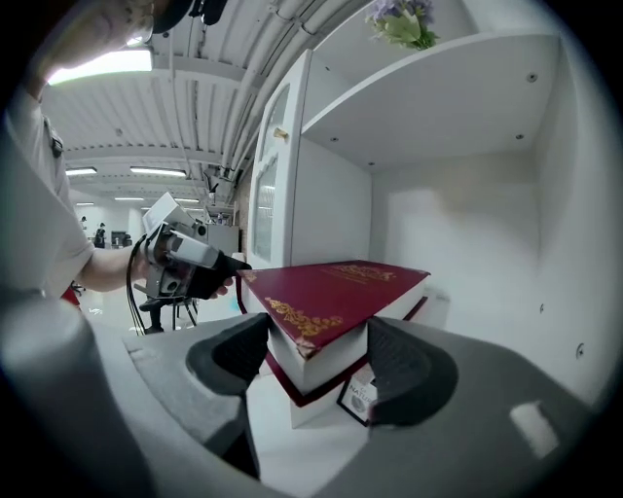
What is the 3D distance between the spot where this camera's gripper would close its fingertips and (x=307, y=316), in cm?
1.9

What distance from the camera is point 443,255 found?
0.900 feet

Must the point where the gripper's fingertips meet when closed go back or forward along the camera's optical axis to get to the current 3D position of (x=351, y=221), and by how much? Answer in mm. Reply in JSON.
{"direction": "forward", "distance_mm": 245}

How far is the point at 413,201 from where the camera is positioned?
13.01 inches

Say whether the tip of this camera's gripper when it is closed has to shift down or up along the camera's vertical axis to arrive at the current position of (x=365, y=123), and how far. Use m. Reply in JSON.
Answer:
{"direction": "up", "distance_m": 0.257}

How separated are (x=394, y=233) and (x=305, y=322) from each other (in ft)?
1.24

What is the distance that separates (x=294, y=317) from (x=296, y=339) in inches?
0.78

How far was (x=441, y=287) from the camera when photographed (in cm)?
27.4

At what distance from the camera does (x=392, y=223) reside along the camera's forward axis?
0.38 m

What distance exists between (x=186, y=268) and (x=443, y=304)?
18.52 inches

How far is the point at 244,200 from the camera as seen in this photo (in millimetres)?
2003

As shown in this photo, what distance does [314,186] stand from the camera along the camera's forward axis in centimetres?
27.4

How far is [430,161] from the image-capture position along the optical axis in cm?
26.2

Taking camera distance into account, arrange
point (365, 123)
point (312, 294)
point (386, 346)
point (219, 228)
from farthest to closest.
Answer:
point (219, 228)
point (365, 123)
point (312, 294)
point (386, 346)

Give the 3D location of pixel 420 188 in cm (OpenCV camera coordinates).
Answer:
(26.9, -14.4, 31.3)

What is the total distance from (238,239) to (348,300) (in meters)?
2.51

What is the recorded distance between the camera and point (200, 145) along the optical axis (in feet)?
7.13

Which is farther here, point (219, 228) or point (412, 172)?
point (219, 228)

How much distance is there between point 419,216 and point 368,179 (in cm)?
17.3

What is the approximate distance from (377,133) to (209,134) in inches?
126.90

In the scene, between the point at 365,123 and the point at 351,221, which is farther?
the point at 351,221

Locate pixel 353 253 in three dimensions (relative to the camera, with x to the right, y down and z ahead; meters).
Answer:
(0.101, 0.021, 0.365)

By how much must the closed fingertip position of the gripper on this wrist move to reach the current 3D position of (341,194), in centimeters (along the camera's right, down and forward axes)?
(6.8, -16.9, 21.4)

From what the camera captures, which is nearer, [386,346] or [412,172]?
[386,346]

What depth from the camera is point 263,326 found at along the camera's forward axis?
84 millimetres

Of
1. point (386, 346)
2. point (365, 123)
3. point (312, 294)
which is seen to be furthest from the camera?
point (365, 123)

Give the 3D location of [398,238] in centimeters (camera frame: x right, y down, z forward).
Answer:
(22.7, -1.7, 36.4)
